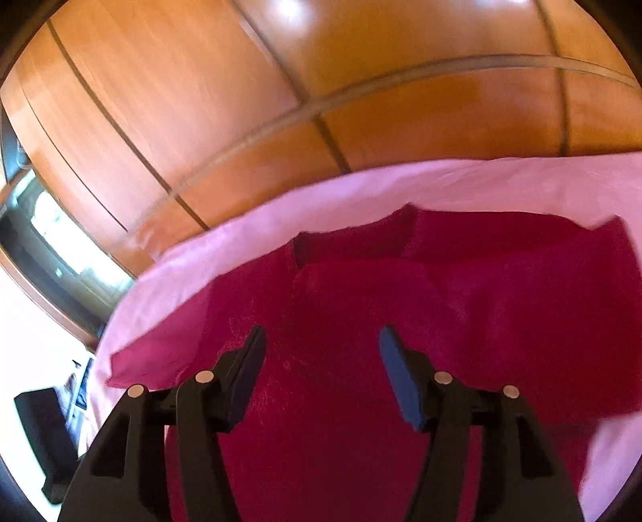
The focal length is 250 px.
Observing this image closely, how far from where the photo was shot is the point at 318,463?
0.469 ft

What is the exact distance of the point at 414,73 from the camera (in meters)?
0.26

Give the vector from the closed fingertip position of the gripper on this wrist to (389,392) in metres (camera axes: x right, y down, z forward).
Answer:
(0.050, 0.051, 0.029)

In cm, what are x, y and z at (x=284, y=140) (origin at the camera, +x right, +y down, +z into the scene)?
(-6.1, -23.2, 39.7)

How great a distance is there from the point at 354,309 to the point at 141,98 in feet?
1.90

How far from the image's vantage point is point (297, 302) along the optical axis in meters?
0.25

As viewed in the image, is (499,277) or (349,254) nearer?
(499,277)

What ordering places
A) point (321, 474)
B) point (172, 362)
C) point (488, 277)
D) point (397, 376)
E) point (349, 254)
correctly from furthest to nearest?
point (172, 362) → point (349, 254) → point (488, 277) → point (321, 474) → point (397, 376)

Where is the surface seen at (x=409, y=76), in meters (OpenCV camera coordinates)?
(0.132, -0.284, 0.261)

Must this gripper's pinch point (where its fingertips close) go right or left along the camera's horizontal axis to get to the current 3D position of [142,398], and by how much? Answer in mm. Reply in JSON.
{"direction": "left", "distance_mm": 62}

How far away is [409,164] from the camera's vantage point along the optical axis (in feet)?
1.10

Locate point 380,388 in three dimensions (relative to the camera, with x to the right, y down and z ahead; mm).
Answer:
(45, 86, 163)

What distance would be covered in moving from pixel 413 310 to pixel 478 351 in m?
0.06

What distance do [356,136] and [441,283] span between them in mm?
298

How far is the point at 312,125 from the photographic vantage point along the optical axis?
36.6 centimetres

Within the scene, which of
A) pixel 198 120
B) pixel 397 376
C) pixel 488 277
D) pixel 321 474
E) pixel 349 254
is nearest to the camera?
pixel 397 376

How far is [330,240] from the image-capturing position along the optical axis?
0.929ft

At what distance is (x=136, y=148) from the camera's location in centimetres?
42.9

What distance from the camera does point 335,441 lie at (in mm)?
151

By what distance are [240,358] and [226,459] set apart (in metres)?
0.17

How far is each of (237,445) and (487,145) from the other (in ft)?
1.73

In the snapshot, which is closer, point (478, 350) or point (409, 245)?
point (478, 350)

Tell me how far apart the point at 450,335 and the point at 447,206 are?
15.6cm

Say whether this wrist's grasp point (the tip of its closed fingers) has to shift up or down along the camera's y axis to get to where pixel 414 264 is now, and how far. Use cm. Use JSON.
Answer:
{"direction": "up", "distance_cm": 4.2}

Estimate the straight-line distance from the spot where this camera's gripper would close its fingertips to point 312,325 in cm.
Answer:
10.1

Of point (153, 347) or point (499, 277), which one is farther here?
point (153, 347)

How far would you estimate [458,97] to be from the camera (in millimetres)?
263
